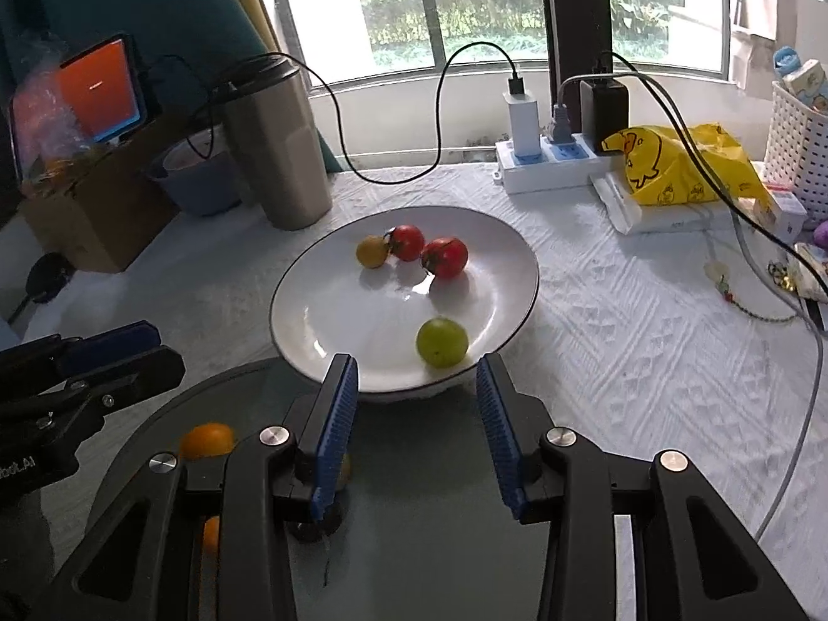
When painting this scene from back to front, would the small yellow fruit near (372, 252) be painted before the green fruit near (442, 342)?
a. no
b. yes
b. yes
If the power strip were knocked directly away from the small yellow fruit near (372, 252), would it slide toward the left or right edge of the picture?
a. right
b. left
a. right
To move the yellow bag near (677, 167) closer to the middle of the picture, which way would it have to go, left or right?
a. left
b. right
a. left
If a scanner read this picture from top to bottom, which of the power strip or the green fruit near (442, 342) would get scanned first?
a. the power strip
b. the green fruit
a. the power strip
Would the green fruit near (442, 342) need a longer hook than the power strip to pull it in to the camera?
a. no
b. yes
a. no
